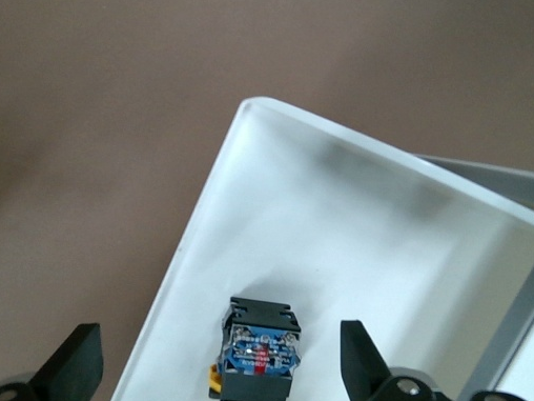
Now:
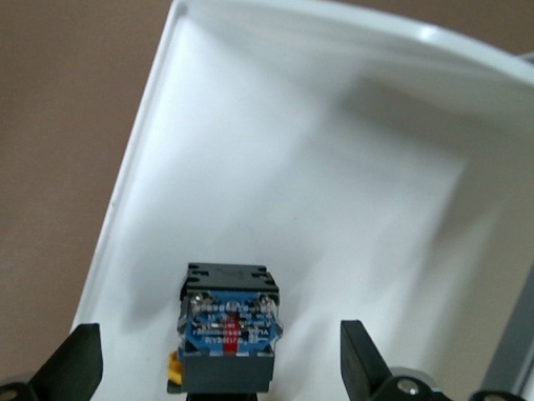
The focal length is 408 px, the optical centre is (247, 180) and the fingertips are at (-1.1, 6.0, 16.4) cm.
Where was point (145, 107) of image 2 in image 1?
[213, 178]
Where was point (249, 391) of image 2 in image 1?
out of view
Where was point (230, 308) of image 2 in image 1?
[263, 341]
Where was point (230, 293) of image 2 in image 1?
[264, 329]
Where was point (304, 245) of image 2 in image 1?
[322, 292]
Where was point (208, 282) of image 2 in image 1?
[248, 319]
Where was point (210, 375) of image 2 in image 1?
[242, 388]
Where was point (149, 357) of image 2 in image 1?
[192, 365]
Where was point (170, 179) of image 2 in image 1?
[225, 233]
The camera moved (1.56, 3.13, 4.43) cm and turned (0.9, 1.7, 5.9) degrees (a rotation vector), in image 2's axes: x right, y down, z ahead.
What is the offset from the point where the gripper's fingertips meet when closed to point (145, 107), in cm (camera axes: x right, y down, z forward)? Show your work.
In image 1: (213, 178)
Lens distortion: small
Without the rotation = (213, 178) rotated by (-0.9, -1.7, -5.9) degrees = (201, 189)
Shift in y = 189 - 107 = 82 px
Pixels from centre = 189 - 180 = 9 px
Depth = (focal length * move down - pixels from centre * move ahead) / shift = (408 * 3.13 - 9 * 4.43) / 82 = (1277.04 - 39.87) / 82 = 1237.17 / 82 = 15.1 cm
Right of the camera = (x - centre x) * depth / focal length = (145 - 247) * 15.1 / 408 = -3.8 cm
Down from the camera = (y - centre y) * depth / focal length = (107 - 180) * 15.1 / 408 = -2.7 cm
Offset = (right, down, depth) - fingertips = (-3.8, -2.7, 15.1) - (-1.1, 6.0, 16.4) = (-2.7, -8.7, -1.3) cm
If I closed now, would that point be between the fingertips? no
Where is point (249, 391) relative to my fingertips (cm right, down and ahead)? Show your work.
In image 1: out of view, so can't triangulate
Estimated depth: about 14.7 cm
Right of the camera = (x - centre x) * depth / focal length = (249 - 247) * 14.7 / 408 = 0.1 cm
Down from the camera = (y - centre y) * depth / focal length = (391 - 180) * 14.7 / 408 = 7.6 cm
Offset = (right, down, depth) - fingertips = (0.1, 7.6, 14.7) - (-1.1, 6.0, 16.4) = (1.2, 1.6, -1.7) cm
If I closed now, would that point be between the fingertips? maybe
